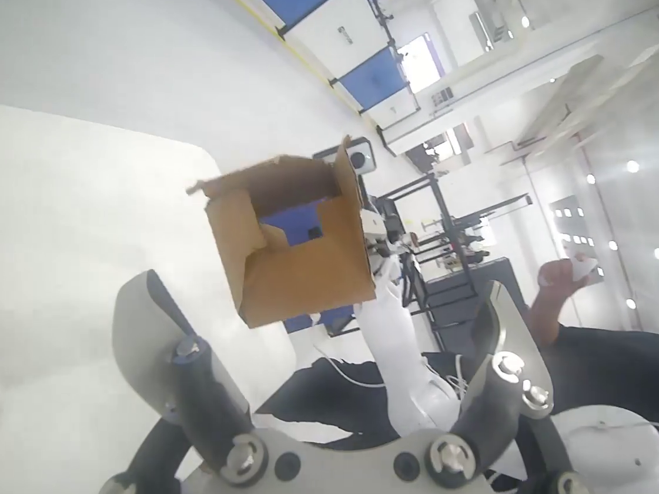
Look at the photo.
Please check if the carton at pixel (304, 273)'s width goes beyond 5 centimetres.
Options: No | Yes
Yes

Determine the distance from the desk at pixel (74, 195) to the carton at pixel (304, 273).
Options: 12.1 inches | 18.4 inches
18.4 inches

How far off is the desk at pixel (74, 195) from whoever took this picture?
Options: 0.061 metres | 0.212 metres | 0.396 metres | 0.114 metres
0.396 metres

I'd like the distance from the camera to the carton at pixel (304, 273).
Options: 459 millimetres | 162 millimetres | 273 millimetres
162 millimetres

